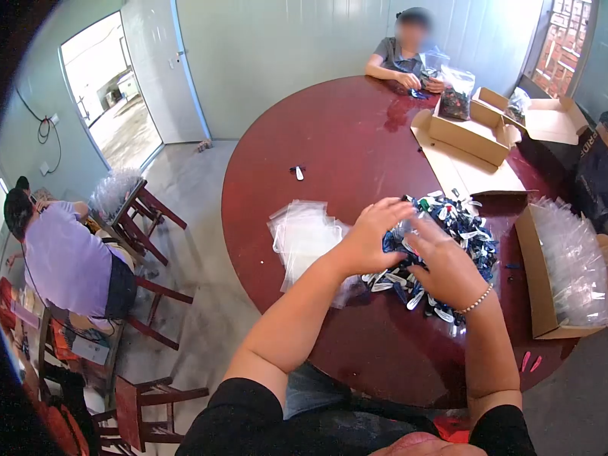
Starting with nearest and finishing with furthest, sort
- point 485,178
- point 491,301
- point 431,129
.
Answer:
point 491,301, point 485,178, point 431,129

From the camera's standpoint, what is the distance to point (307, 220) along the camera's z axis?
0.500 metres

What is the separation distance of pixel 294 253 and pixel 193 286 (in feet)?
3.893

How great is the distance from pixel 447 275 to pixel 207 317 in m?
1.374

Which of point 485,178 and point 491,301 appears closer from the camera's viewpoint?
point 491,301

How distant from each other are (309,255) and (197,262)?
51.34 inches

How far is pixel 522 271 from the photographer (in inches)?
13.88

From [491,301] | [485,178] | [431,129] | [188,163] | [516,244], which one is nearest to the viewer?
[491,301]

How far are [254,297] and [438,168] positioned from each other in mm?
574

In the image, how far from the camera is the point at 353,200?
0.533 metres

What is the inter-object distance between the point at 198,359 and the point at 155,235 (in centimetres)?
108.4

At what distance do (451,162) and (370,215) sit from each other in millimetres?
436

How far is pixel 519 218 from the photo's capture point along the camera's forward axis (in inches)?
15.79

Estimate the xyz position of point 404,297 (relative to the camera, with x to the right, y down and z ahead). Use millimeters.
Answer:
(178, 126, 380)

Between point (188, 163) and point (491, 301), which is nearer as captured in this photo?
point (491, 301)

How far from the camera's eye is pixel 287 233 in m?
0.488

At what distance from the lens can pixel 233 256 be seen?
0.488 meters

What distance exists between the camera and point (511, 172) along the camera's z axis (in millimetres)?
524

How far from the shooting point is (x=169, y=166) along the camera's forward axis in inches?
84.57

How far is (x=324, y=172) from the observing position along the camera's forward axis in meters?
0.586

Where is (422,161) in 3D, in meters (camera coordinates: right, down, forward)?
(0.331, -0.193, 0.587)

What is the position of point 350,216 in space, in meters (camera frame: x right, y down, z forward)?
(0.103, -0.025, 0.507)
